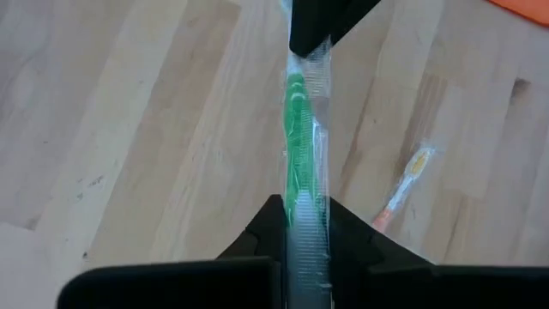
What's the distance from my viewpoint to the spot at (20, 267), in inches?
8.9 in
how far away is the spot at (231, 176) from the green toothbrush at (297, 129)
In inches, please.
6.0 in
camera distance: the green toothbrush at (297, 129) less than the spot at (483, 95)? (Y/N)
Y
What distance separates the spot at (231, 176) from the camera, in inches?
9.7 in
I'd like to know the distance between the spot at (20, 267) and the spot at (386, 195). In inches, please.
12.5 in
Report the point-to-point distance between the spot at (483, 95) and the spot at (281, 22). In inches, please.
8.3 in
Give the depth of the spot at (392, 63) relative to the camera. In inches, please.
10.5 in
